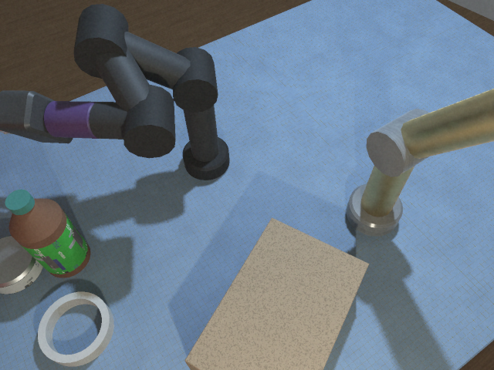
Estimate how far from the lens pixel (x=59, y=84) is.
201.7 centimeters
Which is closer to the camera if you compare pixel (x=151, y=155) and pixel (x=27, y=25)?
pixel (x=151, y=155)
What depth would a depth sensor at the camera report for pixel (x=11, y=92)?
52.4 centimeters
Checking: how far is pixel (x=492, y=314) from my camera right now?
60.3 centimeters
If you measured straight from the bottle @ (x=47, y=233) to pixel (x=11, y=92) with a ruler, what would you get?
18.3 centimeters
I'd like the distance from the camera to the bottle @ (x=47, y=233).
55.0 centimeters
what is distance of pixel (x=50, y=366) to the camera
57.4 centimeters
